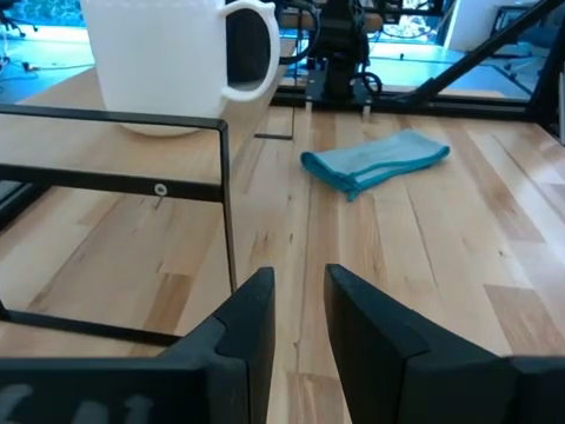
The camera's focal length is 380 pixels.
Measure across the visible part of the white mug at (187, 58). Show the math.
Physical span ~ 11.7 cm
Edges: (95, 58), (278, 58)
Apparent span = 278 - 95 = 183 px
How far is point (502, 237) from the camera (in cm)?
41.6
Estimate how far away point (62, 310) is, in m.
0.321
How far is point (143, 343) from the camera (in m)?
0.298
